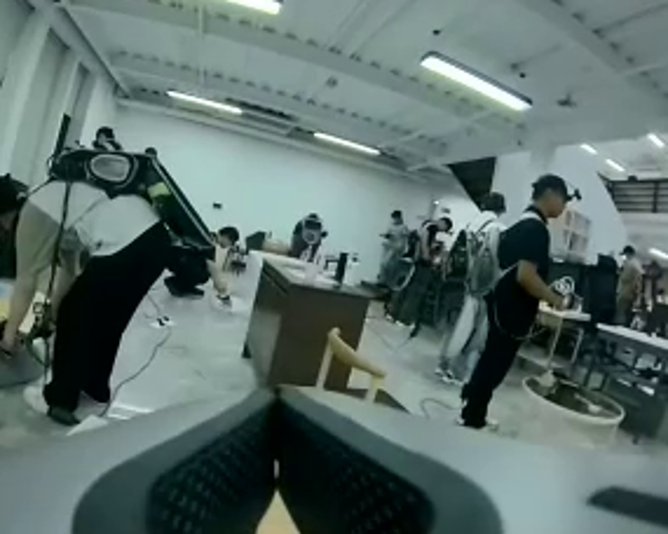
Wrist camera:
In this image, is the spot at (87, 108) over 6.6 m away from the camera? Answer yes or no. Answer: no
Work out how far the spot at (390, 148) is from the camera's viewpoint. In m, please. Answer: 5.01
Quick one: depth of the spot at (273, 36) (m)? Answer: 3.01
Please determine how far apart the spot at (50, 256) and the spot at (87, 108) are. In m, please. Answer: 3.88
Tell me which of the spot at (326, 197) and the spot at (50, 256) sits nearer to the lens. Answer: spot at (50, 256)
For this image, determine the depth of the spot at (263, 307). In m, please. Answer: 2.17
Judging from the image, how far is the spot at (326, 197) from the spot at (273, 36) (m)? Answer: 2.33
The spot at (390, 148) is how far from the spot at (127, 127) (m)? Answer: 3.69
